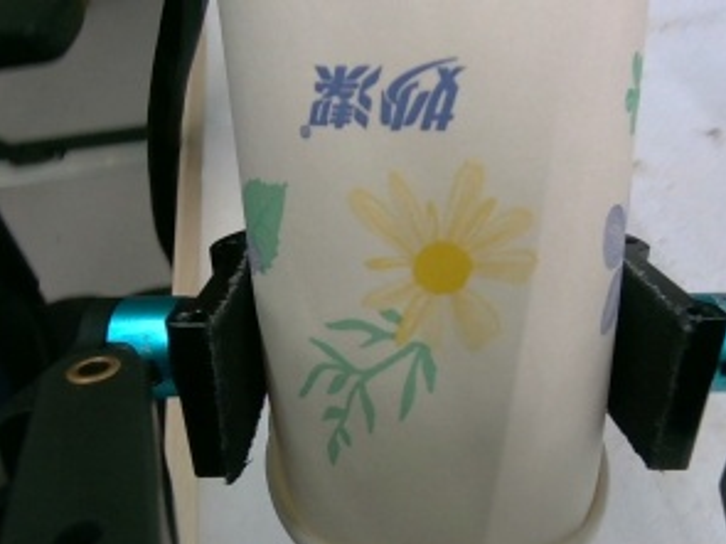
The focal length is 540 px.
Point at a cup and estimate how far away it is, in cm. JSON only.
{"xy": [434, 116], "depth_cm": 6.4}
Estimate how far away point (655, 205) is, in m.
0.239
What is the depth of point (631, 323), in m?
0.088
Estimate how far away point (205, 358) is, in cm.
7.8
